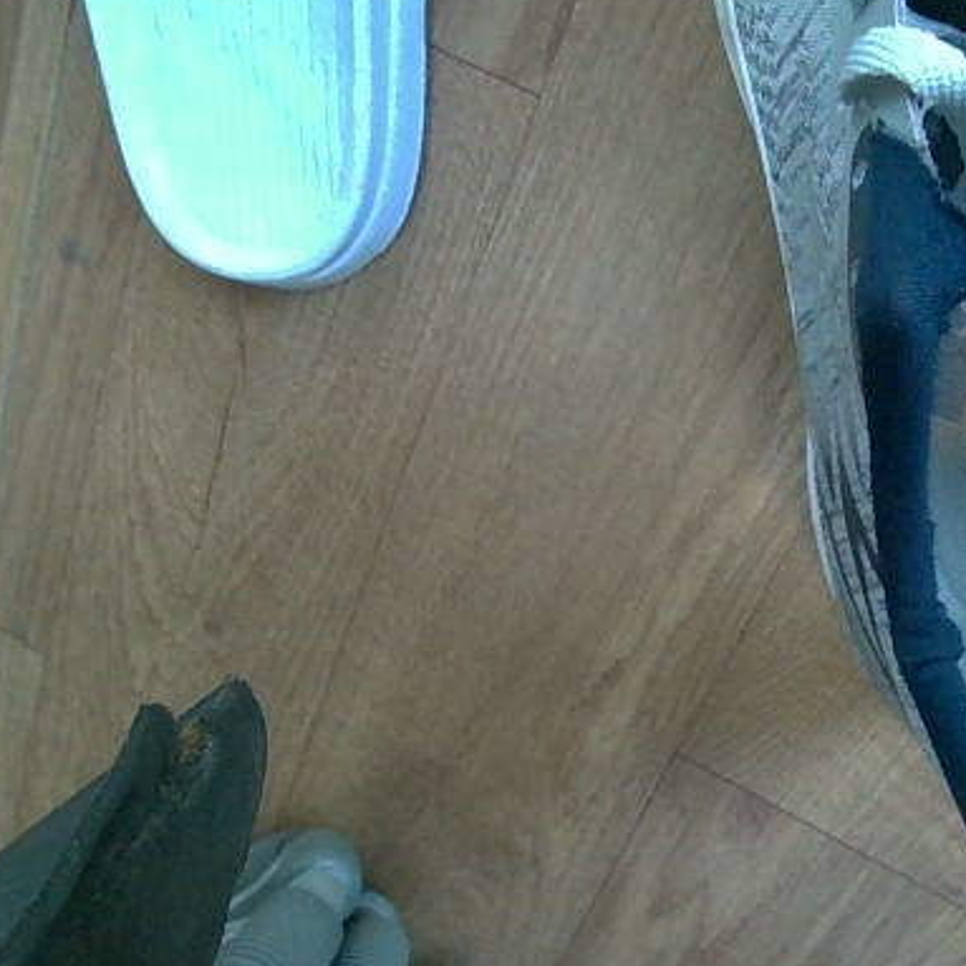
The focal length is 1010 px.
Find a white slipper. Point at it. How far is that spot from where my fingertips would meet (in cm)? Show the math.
Where the fingertips would meet: at (663, 712), depth ≈ 10.2 cm
White slipper: at (273, 61), depth ≈ 24.5 cm
Ahead = object depth − fingertip depth = 24.5 − 10.2 = 14.3 cm
Right of the fingertips ≈ -8.3 cm
Down from the fingertips ≈ -12.9 cm
Total distance = √(ahead² + right² + down²) = √(14.3² + (-8.3)² + (-12.9)²) = 21.0 cm
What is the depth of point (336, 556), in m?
0.301
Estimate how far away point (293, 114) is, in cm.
24.7
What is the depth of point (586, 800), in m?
0.301
